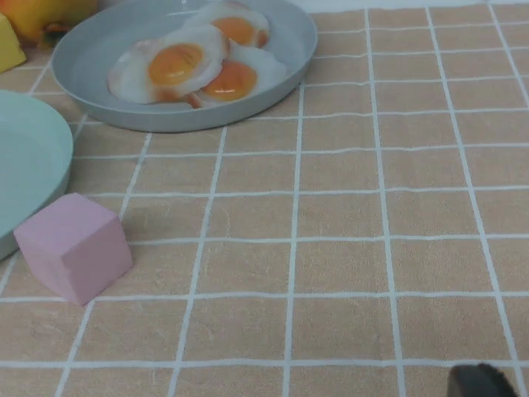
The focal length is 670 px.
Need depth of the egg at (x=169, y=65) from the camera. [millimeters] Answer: 456 millimetres
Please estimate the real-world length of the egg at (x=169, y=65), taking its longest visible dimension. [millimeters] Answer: 89 millimetres
